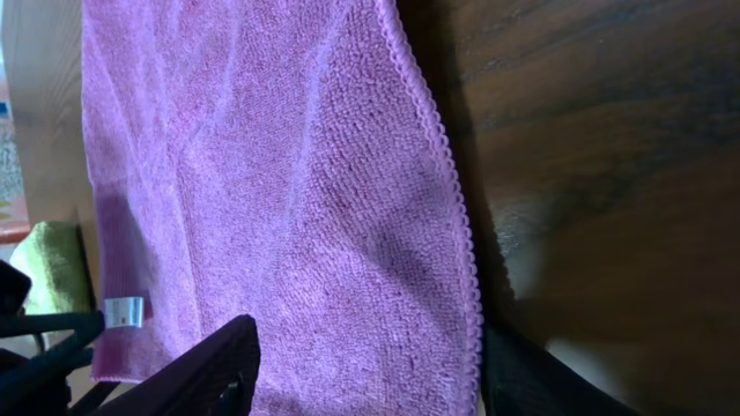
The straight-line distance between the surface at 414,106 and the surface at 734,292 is 7.2 cm.
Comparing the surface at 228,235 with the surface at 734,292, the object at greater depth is the surface at 228,235.
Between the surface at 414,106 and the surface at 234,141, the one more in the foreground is the surface at 414,106.
